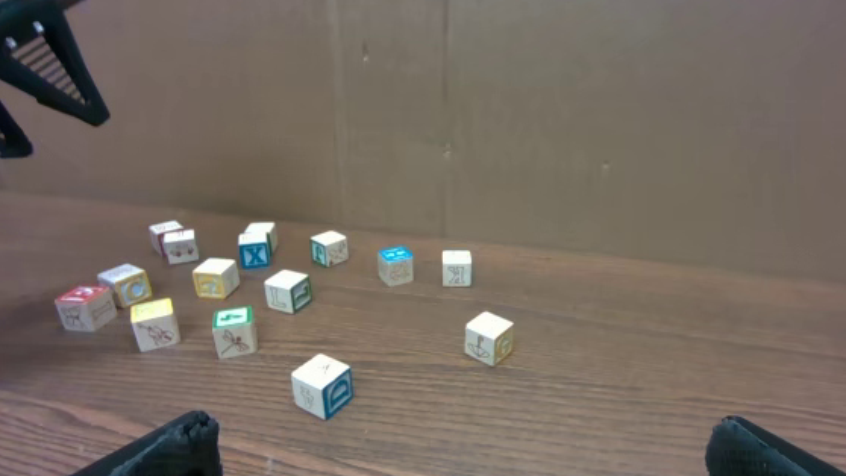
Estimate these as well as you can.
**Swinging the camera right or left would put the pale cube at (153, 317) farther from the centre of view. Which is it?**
right

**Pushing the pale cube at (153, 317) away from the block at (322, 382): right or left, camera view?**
left

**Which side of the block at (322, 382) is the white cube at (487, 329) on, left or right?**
right

